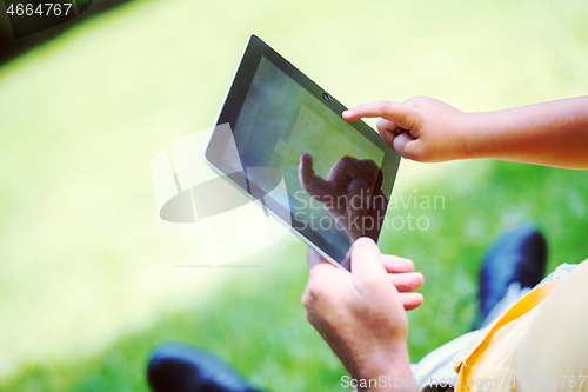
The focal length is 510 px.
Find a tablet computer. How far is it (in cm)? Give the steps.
Location: (301, 155)
Edges: (233, 78), (376, 240)
Span in the image = sqrt((376 - 233)**2 + (240 - 78)**2) = 216 px
Actual span ~ 27.8 cm
Distance = focal length * actual span / span in the image = 510 * 27.8 / 216 = 65.6 cm
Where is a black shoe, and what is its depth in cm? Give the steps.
Location: (510, 266)
Edges: (474, 329), (536, 230)
Span in the image = sqrt((536 - 474)**2 + (329 - 230)**2) = 117 px
Actual span ~ 22.2 cm
Distance = focal length * actual span / span in the image = 510 * 22.2 / 117 = 96.8 cm
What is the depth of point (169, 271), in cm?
87.9
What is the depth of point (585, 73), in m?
1.12
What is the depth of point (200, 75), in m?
0.96
